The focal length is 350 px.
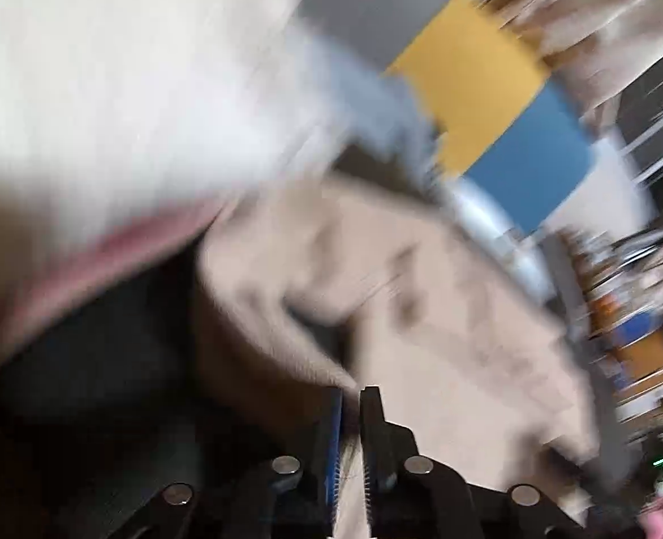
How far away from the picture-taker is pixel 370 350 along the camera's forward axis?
0.766 feet

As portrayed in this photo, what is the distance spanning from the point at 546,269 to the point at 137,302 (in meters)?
1.13

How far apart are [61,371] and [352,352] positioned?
0.18m

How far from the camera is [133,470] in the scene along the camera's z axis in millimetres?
132

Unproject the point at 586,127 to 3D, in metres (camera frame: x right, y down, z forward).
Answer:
(0.845, -0.511, 0.876)

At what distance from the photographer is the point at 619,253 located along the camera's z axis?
4.287ft

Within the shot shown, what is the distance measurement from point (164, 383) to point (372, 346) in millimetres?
139

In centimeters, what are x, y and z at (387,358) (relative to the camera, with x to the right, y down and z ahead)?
(3.9, 6.2, 23.7)

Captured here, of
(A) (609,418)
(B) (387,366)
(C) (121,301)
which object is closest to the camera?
(C) (121,301)

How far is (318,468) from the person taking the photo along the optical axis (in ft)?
0.24

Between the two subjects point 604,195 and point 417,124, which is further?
point 604,195

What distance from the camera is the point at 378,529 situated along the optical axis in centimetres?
6.0

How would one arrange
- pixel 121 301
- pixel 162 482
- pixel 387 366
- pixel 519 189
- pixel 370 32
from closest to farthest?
pixel 162 482, pixel 121 301, pixel 387 366, pixel 370 32, pixel 519 189

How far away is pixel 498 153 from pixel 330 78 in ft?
1.93

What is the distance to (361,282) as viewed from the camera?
0.890 feet

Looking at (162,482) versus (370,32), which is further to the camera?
(370,32)

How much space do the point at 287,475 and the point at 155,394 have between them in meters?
0.13

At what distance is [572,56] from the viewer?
0.75m

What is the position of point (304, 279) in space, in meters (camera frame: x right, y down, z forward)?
(-0.019, 0.007, 0.247)

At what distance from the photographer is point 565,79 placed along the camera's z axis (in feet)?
2.68

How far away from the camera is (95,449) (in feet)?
0.41

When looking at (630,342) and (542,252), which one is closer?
(542,252)

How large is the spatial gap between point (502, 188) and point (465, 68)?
403mm
